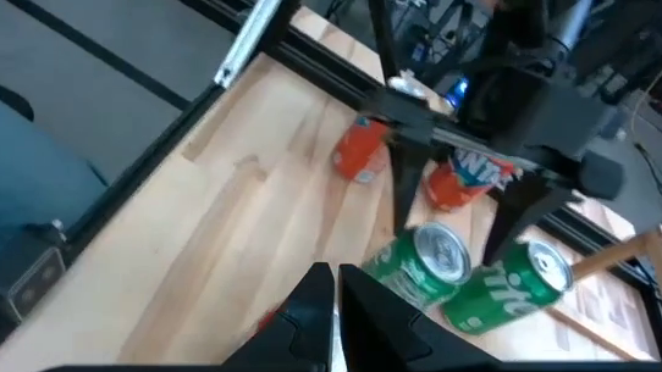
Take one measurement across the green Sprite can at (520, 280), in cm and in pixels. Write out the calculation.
True span ≈ 12.7 cm
Endpoints: (446, 317), (563, 259)
Span in the image = √((563 - 446)² + (317 - 259)²) = 131 px
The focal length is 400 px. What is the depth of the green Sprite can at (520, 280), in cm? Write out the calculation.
Depth = focal length × true span / span in the image = 400 × 12.7 / 131 = 38.8 cm
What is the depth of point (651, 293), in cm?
64.6
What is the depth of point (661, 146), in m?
3.828
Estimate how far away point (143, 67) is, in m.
1.622
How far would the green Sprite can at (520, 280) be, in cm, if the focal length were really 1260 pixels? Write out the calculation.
Depth = focal length × true span / span in the image = 1260 × 12.7 / 131 = 122.2 cm
